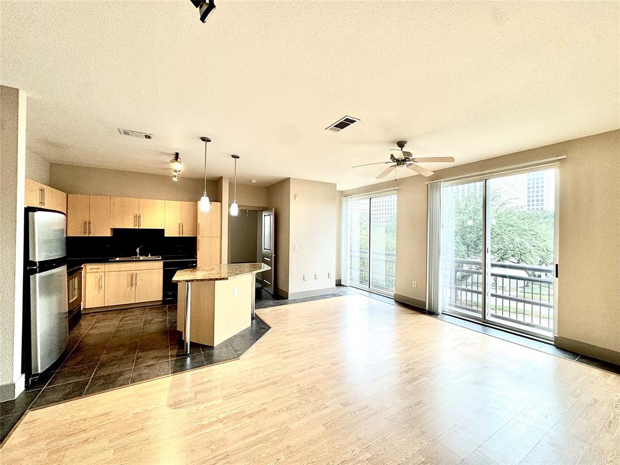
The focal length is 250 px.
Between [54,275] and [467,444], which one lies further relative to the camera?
[54,275]

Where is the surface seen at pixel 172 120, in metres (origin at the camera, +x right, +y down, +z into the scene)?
(-1.59, -1.29, 2.92)

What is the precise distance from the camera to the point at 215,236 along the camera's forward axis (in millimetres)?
5871

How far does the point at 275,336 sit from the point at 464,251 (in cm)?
379

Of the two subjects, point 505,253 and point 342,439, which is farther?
point 505,253

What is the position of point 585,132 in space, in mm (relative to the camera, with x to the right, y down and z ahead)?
(3403, -1236, 3111)

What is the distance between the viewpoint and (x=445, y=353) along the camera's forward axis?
3254 millimetres

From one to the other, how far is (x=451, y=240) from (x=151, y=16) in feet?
17.5

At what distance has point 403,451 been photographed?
69.9 inches

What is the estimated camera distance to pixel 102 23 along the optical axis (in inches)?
61.6

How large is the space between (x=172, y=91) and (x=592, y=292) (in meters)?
5.34

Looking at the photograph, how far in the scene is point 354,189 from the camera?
729 centimetres

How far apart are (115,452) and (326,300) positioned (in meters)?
4.41

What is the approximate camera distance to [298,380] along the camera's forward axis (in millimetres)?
2629

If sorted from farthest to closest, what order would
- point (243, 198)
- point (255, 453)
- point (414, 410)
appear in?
point (243, 198) → point (414, 410) → point (255, 453)

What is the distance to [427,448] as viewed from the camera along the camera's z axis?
1.81m

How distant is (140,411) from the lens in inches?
84.7

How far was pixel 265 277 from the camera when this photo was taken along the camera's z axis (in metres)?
6.89

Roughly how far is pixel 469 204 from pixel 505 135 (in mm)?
1687

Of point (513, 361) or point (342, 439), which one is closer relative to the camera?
point (342, 439)

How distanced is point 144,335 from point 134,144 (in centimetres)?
282

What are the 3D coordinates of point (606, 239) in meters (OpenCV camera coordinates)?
(3.64, 0.09, 3.09)

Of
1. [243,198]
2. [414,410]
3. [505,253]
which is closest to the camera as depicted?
[414,410]
